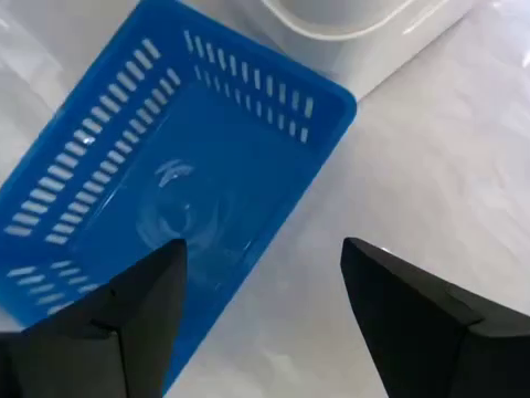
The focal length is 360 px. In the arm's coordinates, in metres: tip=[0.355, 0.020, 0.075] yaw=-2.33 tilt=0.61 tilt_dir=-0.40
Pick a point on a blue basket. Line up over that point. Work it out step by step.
Blue basket: at (179, 153)
Spot straight below the gripper: (297, 263)
Error right in the picture ≈ -0.066 m
Error up in the picture ≈ 0.064 m
Picture right, in the arm's axes = (cos(yaw), sin(yaw)) = (cos(-2.33), sin(-2.33)) = (-0.688, -0.725)
Picture up, in the arm's axes = (-sin(yaw), cos(yaw)) = (0.725, -0.688)
Move = error right * picture right + error up * picture up = -0.066 * (-0.688, -0.725) + 0.064 * (0.725, -0.688) = (0.092, 0.004) m
Goal = tip + move = (0.355, 0.020) + (0.092, 0.004) = (0.447, 0.024) m
Distance to move = sqrt(0.092^2 + 0.004^2) = 0.092 m
Lined up already (within 0.02 m)? 0.092 >= 0.02, so no
